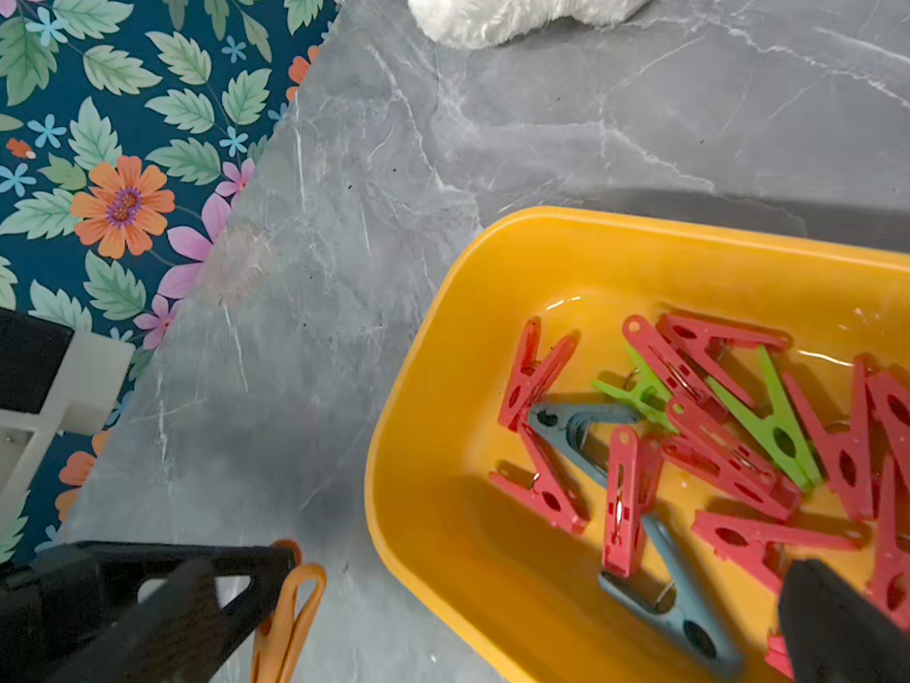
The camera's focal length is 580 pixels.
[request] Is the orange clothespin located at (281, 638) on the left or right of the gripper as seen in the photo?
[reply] left
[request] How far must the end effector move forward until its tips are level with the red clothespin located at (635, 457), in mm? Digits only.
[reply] 119
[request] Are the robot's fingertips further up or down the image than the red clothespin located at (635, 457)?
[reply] down
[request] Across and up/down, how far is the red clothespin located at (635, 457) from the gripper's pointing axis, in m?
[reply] right: 0.061 / down: 0.086
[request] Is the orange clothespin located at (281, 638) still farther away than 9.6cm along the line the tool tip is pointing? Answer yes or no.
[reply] no
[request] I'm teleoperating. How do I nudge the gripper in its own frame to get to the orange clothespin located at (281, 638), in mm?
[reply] left: 79 / down: 131 / forward: 74
